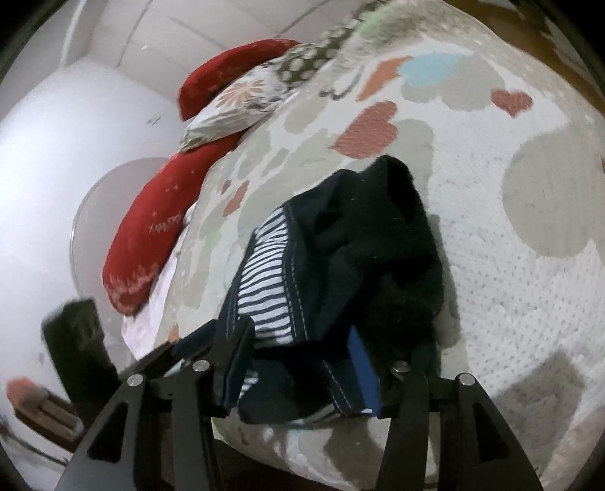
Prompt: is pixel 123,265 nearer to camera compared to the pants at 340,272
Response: no

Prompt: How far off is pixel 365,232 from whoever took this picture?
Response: 0.108m

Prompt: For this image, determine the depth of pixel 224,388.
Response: 0.066m

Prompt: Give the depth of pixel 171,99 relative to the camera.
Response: 1.751m

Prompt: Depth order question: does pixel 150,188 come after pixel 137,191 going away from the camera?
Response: no

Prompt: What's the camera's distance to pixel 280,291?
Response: 0.120m

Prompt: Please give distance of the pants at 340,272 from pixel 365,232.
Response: 0.023m

